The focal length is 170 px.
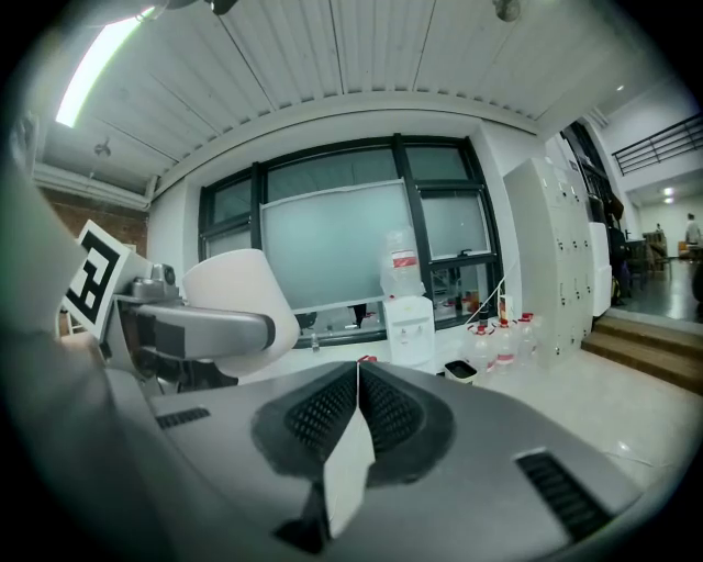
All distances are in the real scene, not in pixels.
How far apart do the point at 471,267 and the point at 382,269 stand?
4.680 ft

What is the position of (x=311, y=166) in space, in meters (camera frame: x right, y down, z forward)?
(-0.510, -1.358, 1.701)

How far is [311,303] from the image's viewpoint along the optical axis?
168.7 centimetres

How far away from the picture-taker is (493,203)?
1367 mm

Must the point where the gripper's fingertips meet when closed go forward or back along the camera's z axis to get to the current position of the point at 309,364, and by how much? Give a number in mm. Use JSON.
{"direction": "forward", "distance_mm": 1182}

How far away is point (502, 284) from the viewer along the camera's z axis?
143.7 centimetres

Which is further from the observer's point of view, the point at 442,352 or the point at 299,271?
the point at 299,271

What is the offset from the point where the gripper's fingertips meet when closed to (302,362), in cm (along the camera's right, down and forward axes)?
(-44.8, 66.3, 122.7)

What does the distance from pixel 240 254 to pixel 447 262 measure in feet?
5.656

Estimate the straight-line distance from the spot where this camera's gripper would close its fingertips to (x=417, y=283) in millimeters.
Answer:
1044

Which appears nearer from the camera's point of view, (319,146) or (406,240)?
(406,240)

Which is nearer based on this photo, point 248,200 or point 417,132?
point 417,132

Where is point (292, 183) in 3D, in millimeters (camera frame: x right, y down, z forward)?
(-728, -1147, 1727)

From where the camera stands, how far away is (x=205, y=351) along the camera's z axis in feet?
0.253

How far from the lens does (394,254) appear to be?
101.4 centimetres

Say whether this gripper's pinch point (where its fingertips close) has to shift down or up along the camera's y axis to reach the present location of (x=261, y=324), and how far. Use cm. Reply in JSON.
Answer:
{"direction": "up", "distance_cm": 2.6}

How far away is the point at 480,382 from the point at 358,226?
172.2 centimetres

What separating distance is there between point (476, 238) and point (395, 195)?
0.981 meters

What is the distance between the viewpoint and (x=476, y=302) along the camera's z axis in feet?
5.859

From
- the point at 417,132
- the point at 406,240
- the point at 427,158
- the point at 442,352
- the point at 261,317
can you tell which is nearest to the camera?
the point at 261,317

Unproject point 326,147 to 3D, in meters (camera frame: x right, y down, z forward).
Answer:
(-0.318, -1.529, 1.586)

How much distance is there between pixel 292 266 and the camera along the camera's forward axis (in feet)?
5.521

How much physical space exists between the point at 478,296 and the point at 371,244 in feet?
4.870

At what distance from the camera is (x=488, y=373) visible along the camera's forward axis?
98.1 cm

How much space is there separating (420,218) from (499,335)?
1235mm

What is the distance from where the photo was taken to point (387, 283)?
1.079 meters

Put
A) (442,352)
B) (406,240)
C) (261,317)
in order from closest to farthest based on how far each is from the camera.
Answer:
1. (261,317)
2. (406,240)
3. (442,352)
